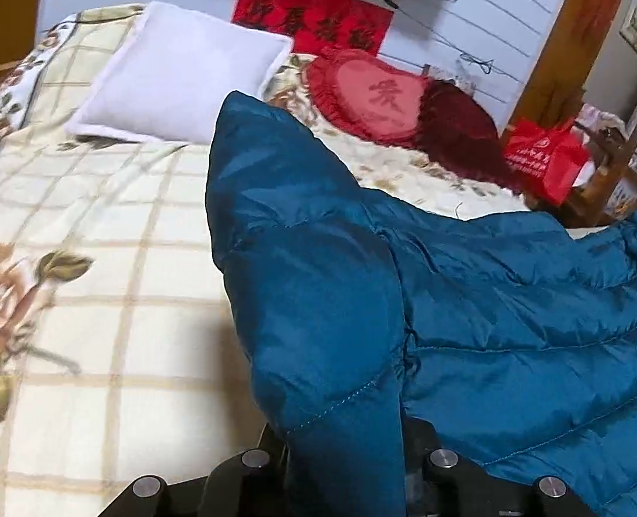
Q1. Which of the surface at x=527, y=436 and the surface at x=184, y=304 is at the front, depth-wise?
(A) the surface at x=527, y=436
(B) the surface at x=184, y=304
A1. A

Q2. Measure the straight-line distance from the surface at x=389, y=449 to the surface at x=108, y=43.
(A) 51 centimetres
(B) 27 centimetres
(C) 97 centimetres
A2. C

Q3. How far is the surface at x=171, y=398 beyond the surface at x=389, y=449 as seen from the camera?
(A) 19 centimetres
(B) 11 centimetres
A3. A

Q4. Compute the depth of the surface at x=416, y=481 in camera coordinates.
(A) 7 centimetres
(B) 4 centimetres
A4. A

